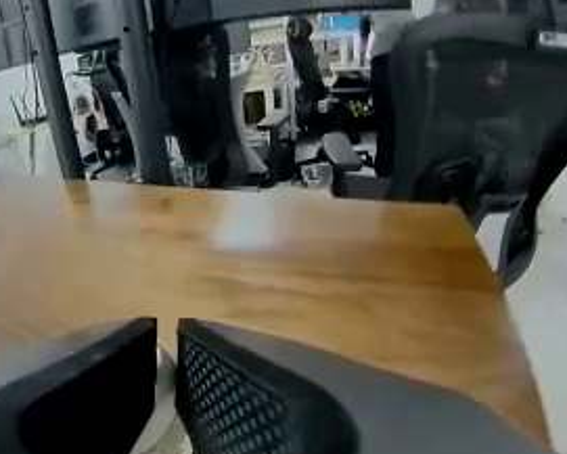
please estimate depth for the spot at (216, 222)
In cm, please. approx. 38.5 cm
Could you estimate how far the spot at (201, 308) is from the camera, in cm? approx. 26.2 cm
Camera-to-spot at (291, 7) range, in cm? approx. 43.6 cm
How much extra distance from the camera does the spot at (254, 172) have compared with the spot at (411, 28), in cm? approx. 69.3 cm
Guess how far the spot at (273, 128) is from the lens. In cm, please. approx. 119.6 cm
How far is the spot at (201, 308) located from the spot at (411, 28), in cm? approx. 49.1 cm
Guess how far the spot at (314, 116) is from the lens. In cm, please. approx. 218.1 cm
Please estimate how far the spot at (273, 128) lies from the spot at (314, 116). In cm, please. approx. 109.3 cm
